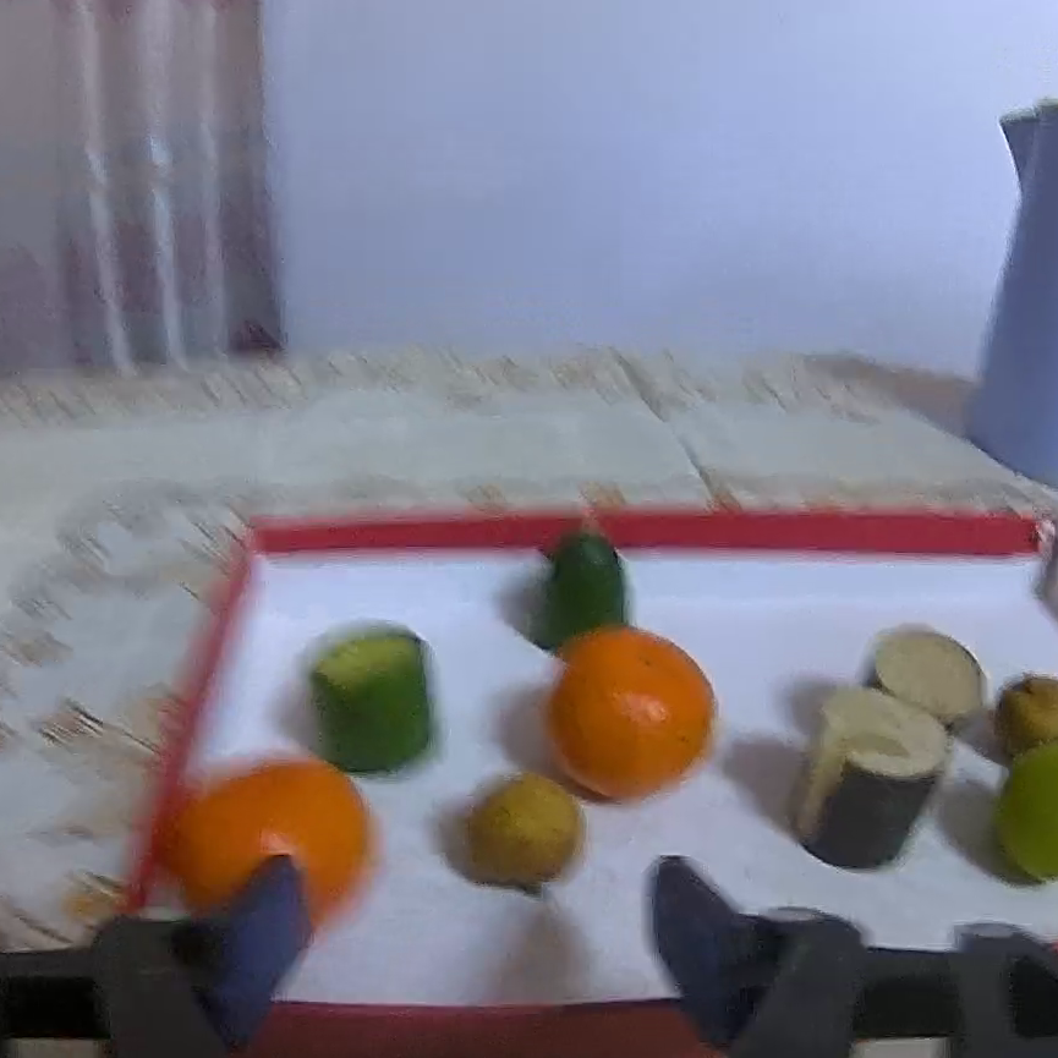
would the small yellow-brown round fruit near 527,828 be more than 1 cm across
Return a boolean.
True
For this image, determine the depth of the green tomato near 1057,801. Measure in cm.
The depth is 19.0 cm.
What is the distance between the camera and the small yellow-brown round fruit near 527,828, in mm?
Somewhere near 191 mm.
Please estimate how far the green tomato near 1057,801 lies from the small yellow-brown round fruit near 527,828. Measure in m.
~0.132 m
